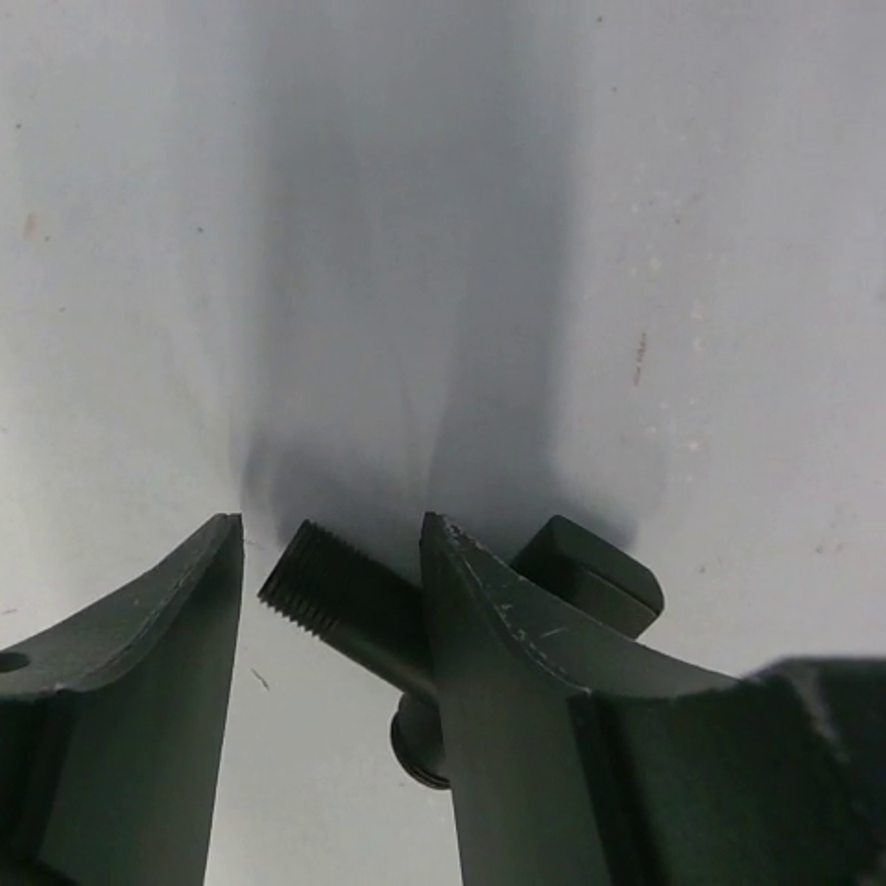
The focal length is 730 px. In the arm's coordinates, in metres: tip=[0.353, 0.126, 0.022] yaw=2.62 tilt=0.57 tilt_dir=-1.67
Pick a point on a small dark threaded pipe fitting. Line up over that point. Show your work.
Small dark threaded pipe fitting: at (325, 586)
Going straight down, the gripper lands at: (331, 529)
Gap right in the picture ≈ 0.001 m
Gap up in the picture ≈ -0.009 m
Picture right, in the arm's axes = (cos(yaw), sin(yaw)) = (cos(2.62), sin(2.62)) = (-0.867, 0.498)
Picture up, in the arm's axes = (-sin(yaw), cos(yaw)) = (-0.498, -0.867)
Move = gap right · picture right + gap up · picture up = 0.001 · (-0.867, 0.498) + (-0.009) · (-0.498, -0.867) = (0.004, 0.008) m
Target = tip + move = (0.353, 0.126) + (0.004, 0.008) = (0.357, 0.134) m
Distance to move = √(0.004² + 0.008²) = 0.009 m
Lined up before the move (within 0.02 m)? 0.009 < 0.02, so yes
